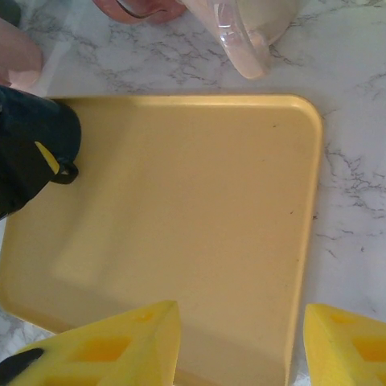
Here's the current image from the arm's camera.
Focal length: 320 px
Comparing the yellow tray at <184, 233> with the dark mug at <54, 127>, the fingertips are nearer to the yellow tray.
